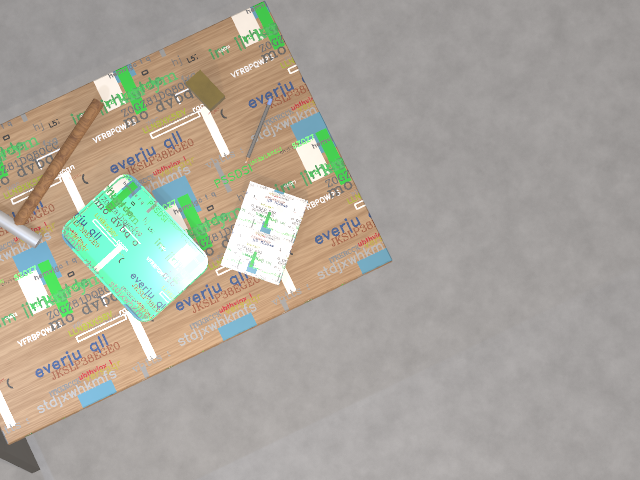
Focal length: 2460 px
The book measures 0.12 m across.
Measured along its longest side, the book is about 0.17 m.
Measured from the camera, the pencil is 4.88 m away.
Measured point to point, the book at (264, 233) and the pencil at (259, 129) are 0.21 m apart.
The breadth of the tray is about 0.26 m.
